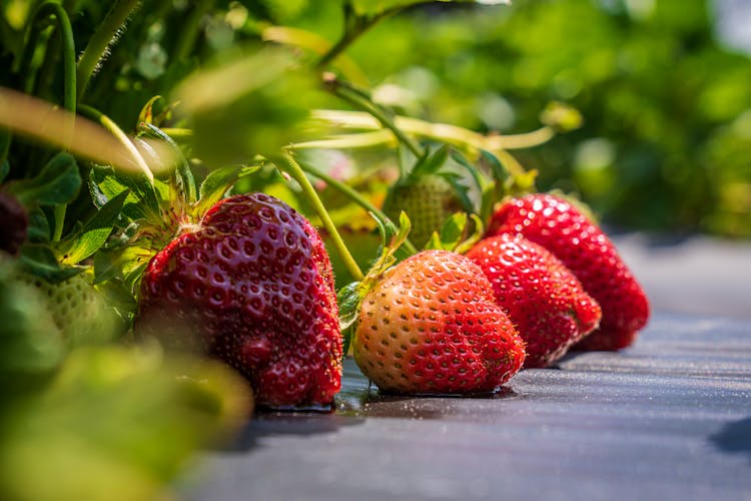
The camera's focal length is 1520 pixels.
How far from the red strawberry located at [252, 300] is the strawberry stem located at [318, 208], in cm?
Close to 4.0 cm.

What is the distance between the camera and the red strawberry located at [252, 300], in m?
The depth is 0.291 m.

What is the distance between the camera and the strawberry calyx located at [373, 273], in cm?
It's roughly 33.1 cm from the lens.

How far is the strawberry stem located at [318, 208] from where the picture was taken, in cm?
It's roughly 32.5 cm from the lens.

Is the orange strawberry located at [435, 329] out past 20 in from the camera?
no

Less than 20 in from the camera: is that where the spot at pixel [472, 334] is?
yes

